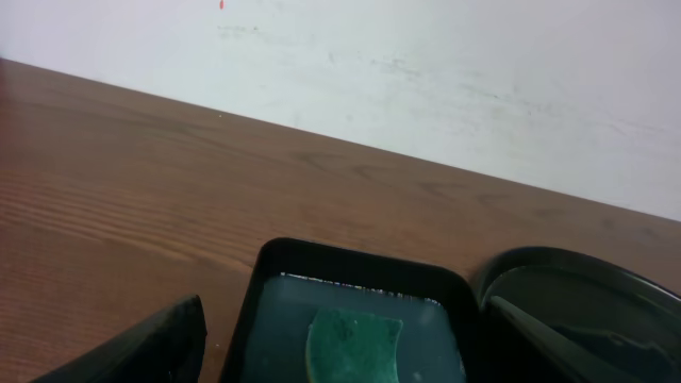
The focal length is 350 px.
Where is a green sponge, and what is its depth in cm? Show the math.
Pixel: (351, 350)
Endpoints: (306, 345), (396, 345)
Apparent size = 396 - 306 = 90 px
Actual size ≈ 6.6 cm
Distance = focal length * actual size / apparent size = 350 * 6.6 / 90 = 25.7 cm
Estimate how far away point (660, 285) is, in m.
0.420
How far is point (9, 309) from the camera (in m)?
0.233
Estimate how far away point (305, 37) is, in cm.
50.4
